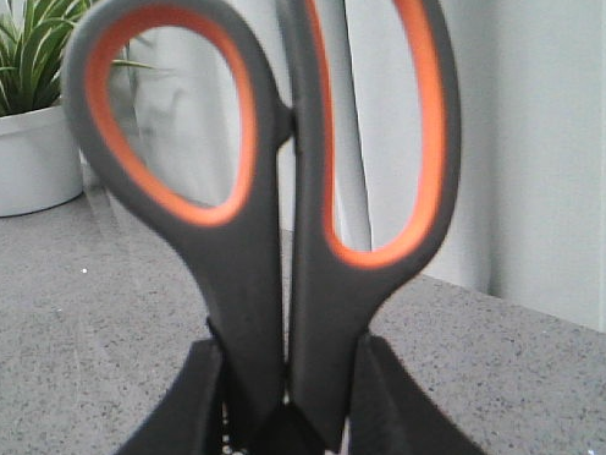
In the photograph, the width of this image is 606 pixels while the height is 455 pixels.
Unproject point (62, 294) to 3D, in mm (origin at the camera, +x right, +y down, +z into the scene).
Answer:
(-214, 59, 532)

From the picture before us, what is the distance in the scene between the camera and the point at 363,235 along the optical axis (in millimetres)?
537

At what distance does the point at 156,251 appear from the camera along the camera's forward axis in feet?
2.00

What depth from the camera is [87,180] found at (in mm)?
944

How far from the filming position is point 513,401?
0.32 metres

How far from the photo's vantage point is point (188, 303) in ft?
1.58

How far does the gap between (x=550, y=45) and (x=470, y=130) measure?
7.5 cm

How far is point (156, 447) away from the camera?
0.08 metres

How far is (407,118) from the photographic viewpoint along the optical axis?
0.45 metres

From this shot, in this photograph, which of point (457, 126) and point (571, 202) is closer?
point (457, 126)

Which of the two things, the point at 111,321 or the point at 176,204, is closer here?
the point at 176,204

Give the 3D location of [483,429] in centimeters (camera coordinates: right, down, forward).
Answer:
(9.0, 10.1, 30.3)

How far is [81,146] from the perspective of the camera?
0.11m

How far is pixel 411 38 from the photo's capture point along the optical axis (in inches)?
5.19

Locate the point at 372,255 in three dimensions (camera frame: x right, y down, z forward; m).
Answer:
(0.014, 0.006, 0.125)

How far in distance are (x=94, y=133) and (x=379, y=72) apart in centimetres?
37.4

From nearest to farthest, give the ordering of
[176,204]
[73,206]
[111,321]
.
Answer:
[176,204] < [111,321] < [73,206]

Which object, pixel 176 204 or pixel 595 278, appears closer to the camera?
pixel 176 204

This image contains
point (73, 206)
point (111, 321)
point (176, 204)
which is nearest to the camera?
point (176, 204)

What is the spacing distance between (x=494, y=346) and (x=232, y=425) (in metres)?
0.30

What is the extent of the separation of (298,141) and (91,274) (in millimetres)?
495

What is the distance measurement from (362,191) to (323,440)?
409 mm

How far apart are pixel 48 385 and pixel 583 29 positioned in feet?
1.31
